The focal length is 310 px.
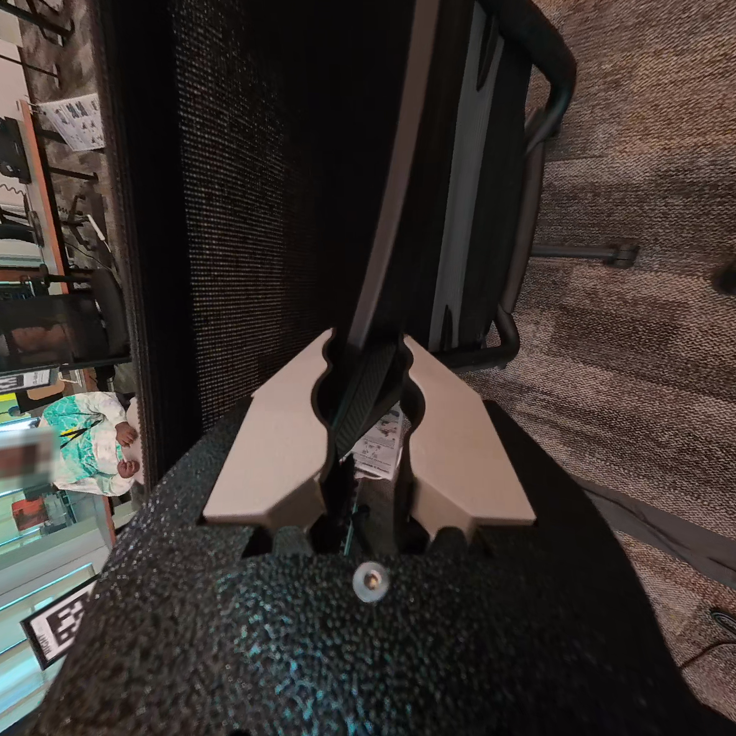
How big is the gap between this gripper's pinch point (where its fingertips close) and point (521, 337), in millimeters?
918

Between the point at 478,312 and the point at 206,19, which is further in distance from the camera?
the point at 478,312

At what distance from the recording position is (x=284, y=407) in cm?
9.0

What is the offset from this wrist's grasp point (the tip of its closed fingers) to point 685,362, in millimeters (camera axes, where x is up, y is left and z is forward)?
(-2, -742, 569)

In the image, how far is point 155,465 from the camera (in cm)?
11.5

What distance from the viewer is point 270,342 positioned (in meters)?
0.16

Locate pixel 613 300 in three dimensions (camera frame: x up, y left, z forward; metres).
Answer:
(0.172, -0.623, 0.785)

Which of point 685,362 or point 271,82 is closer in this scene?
point 271,82

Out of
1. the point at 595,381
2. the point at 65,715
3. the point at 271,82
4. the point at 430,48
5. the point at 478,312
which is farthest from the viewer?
the point at 595,381

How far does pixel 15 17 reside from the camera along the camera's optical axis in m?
4.45

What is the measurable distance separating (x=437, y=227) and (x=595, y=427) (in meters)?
0.85

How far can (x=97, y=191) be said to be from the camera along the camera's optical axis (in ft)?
11.70

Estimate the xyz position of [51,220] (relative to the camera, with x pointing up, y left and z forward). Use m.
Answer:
(0.935, 2.013, 1.964)

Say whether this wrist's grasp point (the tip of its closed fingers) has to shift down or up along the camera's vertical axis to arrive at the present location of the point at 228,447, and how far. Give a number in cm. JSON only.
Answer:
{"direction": "down", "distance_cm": 3.5}

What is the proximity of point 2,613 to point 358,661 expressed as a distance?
25.210 ft

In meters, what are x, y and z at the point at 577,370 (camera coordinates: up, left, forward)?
(-0.008, -0.584, 0.863)

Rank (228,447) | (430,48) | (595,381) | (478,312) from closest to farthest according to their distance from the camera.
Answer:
(228,447), (430,48), (478,312), (595,381)

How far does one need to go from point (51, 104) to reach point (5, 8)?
2.40 meters

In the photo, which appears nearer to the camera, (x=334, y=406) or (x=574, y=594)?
(x=574, y=594)

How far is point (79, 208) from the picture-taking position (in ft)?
13.93

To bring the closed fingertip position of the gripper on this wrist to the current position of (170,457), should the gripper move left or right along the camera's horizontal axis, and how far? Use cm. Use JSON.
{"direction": "left", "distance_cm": 7.6}

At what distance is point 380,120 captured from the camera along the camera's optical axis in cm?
18.7

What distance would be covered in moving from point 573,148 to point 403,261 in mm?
968

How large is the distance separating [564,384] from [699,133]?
60.3 cm

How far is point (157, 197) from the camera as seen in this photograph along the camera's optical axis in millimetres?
100

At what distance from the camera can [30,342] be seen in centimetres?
212.6

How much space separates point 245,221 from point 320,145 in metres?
0.07
